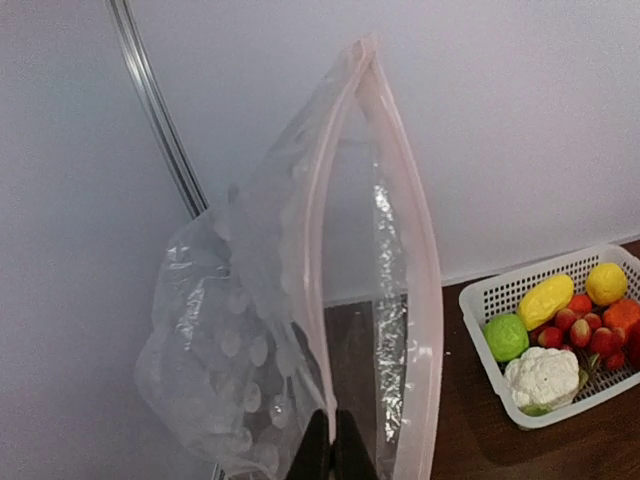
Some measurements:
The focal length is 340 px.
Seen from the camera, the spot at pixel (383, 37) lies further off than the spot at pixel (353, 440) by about 395 mm.
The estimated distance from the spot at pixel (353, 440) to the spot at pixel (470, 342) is 537 mm.
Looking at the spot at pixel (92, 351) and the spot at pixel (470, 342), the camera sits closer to the spot at pixel (92, 351).
